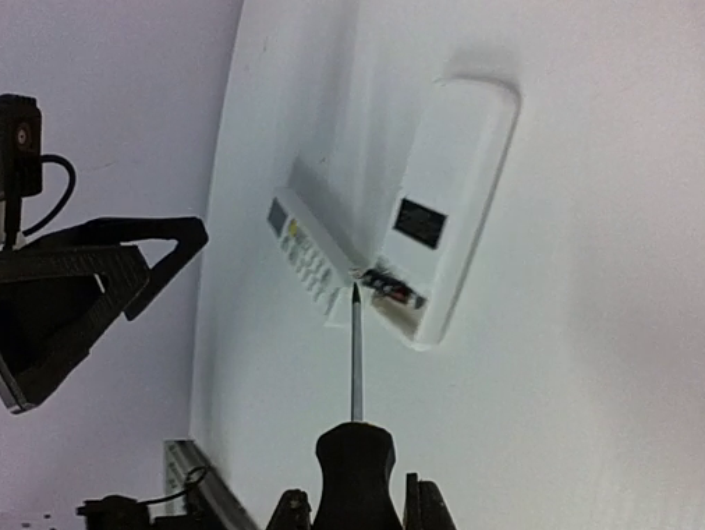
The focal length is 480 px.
(1) From the camera, how far is point <360, 453> (metres)? No need to be exact.
Solution: 0.09 meters or so.
(2) depth from camera for point <566, 229>
Report lengths in metres. No need to be exact.
Solution: It's about 0.18 meters away.
(3) In this picture, how far from the camera is point <452, 414> (metres)? No need to be exact.
Solution: It's 0.22 meters away.
(4) dist point <152, 35> to point <542, 166> (metres)? No need to be exact.
Solution: My estimate is 0.65 meters.
(5) Say whether point <27, 442> sits closer to the lens than point <542, 166> does. Return a boolean.
Solution: False
